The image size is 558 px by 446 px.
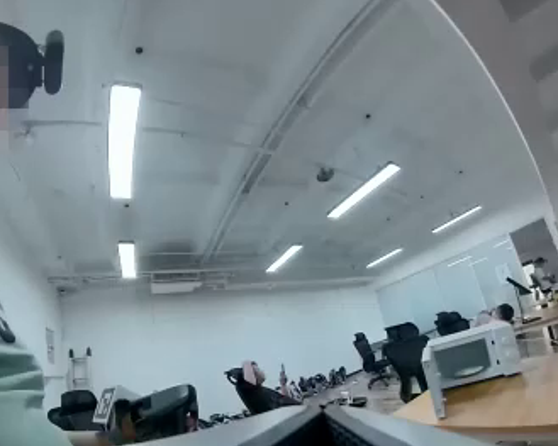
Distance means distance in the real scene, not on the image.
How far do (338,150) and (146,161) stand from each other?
2432mm

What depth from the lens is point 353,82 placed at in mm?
2659

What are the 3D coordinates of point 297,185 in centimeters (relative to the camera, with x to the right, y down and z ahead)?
(29.0, -60.2, 419.7)

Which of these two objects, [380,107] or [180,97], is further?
[380,107]

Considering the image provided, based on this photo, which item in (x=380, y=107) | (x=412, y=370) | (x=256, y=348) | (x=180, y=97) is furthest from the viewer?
(x=256, y=348)

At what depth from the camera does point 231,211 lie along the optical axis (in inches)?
159.26

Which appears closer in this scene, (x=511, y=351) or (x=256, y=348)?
(x=511, y=351)

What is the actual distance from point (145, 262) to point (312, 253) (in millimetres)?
3950

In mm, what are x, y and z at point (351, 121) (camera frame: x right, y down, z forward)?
(872, -1310, 3169)

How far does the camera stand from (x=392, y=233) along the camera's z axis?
22.338ft

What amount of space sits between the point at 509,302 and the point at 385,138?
4.41 m

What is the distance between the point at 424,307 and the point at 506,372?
5647mm

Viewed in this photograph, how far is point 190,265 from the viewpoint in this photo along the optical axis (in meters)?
5.14

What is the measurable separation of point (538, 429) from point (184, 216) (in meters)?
4.34

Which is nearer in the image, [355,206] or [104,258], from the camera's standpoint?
[104,258]

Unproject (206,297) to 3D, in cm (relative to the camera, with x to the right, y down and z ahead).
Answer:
(-161.5, 155.6, 540.6)

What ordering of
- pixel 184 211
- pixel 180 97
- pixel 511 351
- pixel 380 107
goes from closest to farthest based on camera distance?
pixel 511 351, pixel 180 97, pixel 380 107, pixel 184 211

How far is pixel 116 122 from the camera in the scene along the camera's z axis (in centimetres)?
171.4

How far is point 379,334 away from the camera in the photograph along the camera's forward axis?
659.7cm

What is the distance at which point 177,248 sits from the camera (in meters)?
4.76

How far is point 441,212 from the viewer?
19.256 feet

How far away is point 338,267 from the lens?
674.7cm

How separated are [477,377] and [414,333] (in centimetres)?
106.1
